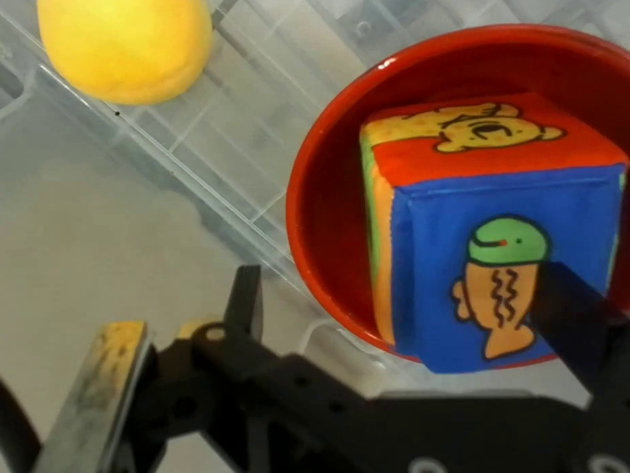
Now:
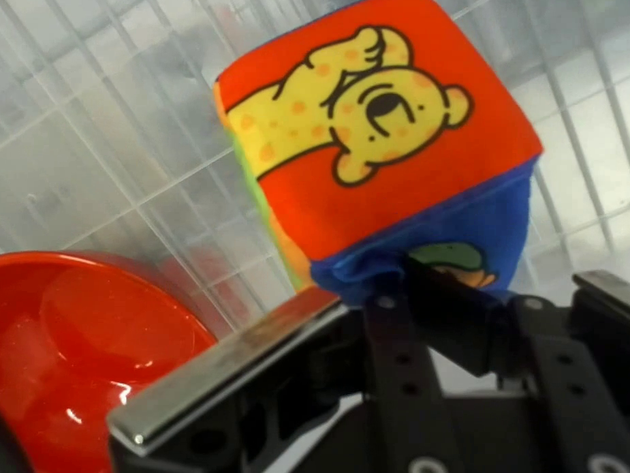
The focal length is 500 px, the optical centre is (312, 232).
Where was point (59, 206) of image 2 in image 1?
[393, 37]
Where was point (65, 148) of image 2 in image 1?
out of view
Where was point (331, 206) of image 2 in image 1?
moved
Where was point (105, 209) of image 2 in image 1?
[450, 24]
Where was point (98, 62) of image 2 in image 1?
out of view
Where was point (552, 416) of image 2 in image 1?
on the gripper
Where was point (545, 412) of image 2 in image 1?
on the gripper
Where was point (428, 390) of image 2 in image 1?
on the gripper
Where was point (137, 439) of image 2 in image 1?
on the gripper
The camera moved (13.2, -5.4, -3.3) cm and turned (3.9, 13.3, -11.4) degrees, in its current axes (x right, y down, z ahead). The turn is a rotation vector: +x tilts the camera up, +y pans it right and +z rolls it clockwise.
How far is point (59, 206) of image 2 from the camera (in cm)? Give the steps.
In image 1: (393, 37)
Lens distortion: small
Corrected for the turn = (393, 37) rotated by (-3.9, -13.3, 11.4) degrees = (308, 86)
Parallax in x = 308 - 59 = 249 px
Pixels from centre = 308 - 312 = -4 px
Depth = (focal length × move right - pixels from centre × move ahead) / parallax = (500 × 13.2 - (-4) × (-3.3)) / 249 = (6600 - 13.2) / 249 = 6586.8 / 249 = 26.5 cm
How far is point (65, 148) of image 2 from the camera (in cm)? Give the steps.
In image 1: out of view, so can't triangulate
Depth by eye ≈ 24.9 cm
